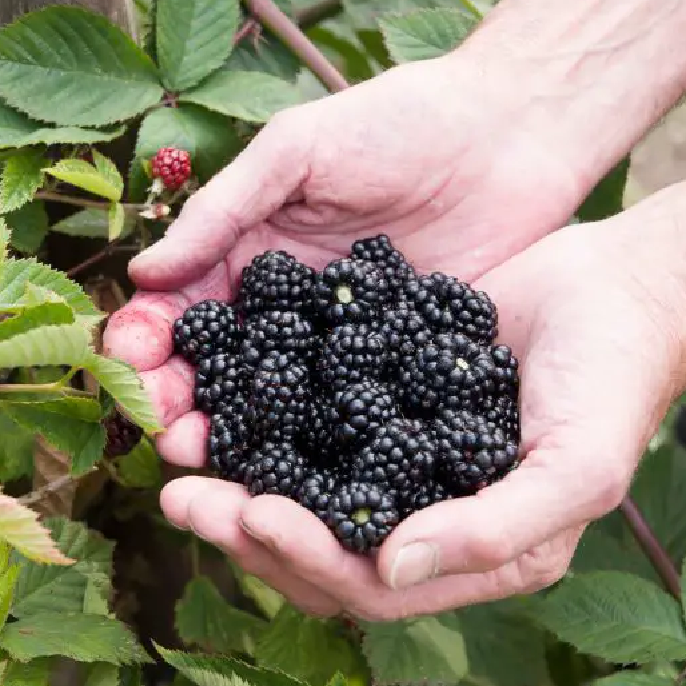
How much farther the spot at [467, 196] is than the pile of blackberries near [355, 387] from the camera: 72 millimetres.
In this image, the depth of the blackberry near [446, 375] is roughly 455 millimetres.
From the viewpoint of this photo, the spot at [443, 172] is 523 millimetres away.
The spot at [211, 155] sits 488 millimetres from the camera.
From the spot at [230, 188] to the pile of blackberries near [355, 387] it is 77 millimetres.
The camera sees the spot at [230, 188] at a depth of 472 millimetres.
